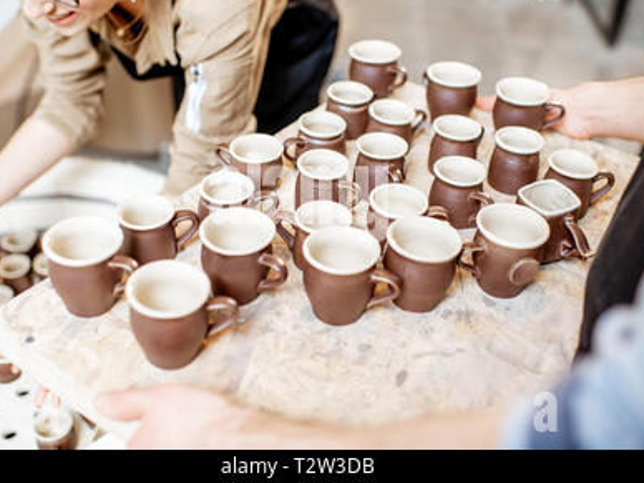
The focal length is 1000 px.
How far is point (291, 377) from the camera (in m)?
0.895
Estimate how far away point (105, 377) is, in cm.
89.3
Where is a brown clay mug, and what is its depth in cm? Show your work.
Location: (175, 312)
Endpoints: (148, 264), (198, 352)
Size in the image = √((198 - 148)² + (352 - 264)²) = 101 px
Real size ≈ 9.0 cm
Distance = focal length × real size / size in the image = 1000 × 9.0 / 101 = 89.1 cm
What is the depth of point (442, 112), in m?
1.244
